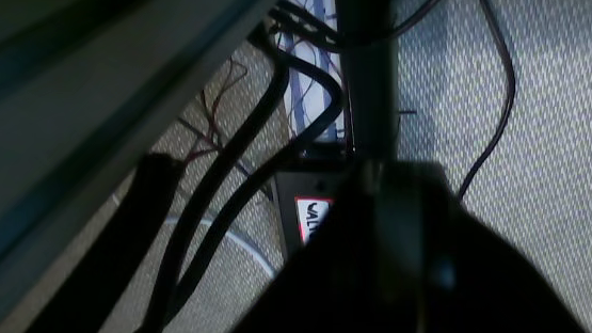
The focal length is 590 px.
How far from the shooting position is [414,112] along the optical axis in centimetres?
52.0

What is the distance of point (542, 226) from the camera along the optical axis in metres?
0.547

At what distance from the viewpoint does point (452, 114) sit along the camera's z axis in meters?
0.514

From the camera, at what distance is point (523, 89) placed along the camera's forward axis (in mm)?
489

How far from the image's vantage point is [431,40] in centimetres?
48.8

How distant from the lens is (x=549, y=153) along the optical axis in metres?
0.510

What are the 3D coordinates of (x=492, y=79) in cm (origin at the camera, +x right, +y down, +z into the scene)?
(16.8, -7.4, 49.2)

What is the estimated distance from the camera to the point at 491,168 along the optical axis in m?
0.530

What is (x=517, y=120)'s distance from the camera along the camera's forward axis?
502 millimetres

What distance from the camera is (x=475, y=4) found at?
467 millimetres
